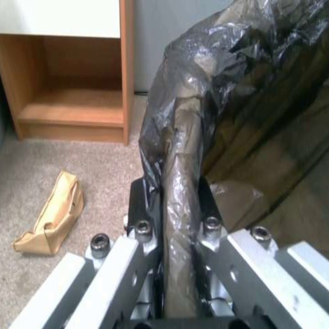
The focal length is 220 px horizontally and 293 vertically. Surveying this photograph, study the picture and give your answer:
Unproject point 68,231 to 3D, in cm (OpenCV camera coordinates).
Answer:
(-23.0, 12.0, 52.6)

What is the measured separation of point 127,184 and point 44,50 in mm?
598

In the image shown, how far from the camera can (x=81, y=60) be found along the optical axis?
36.90 inches

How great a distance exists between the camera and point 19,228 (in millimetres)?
525

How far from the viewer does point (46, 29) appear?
571mm

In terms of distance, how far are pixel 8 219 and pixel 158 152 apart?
22.45 inches

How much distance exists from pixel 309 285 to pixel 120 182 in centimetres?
61.0

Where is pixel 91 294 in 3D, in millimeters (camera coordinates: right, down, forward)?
(-23, 31, 70)

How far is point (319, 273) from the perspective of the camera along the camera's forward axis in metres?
0.08

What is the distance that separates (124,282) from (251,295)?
0.141 feet

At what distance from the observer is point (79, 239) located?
0.53 meters

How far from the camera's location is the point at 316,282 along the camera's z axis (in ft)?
0.25

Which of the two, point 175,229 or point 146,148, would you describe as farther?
point 146,148

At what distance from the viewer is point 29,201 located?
58.2cm

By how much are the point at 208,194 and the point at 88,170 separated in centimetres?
61.6

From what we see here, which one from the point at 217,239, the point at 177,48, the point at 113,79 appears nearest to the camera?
the point at 217,239

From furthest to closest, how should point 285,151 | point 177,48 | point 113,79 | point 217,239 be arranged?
point 113,79 > point 285,151 > point 177,48 > point 217,239

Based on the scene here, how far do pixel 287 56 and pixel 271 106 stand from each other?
32mm

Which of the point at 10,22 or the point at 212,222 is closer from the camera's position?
the point at 212,222

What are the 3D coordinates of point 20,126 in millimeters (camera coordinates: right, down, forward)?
(-495, -98, 747)

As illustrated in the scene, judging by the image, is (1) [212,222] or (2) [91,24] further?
(2) [91,24]

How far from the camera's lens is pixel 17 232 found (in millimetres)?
517

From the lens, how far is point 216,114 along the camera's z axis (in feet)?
0.45
